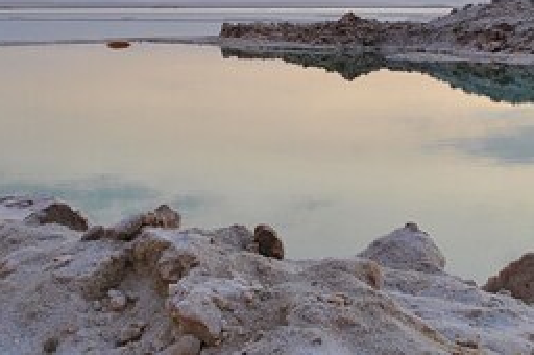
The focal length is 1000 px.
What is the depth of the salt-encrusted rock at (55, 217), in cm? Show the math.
Endpoints: (29, 215), (89, 226)
Actual span ≈ 36.9 cm
Apparent span = √((89 - 29)² + (226 - 215)²) = 61 px
Depth = focal length × actual span / apparent span = 1000 × 36.9 / 61 = 604.9 cm
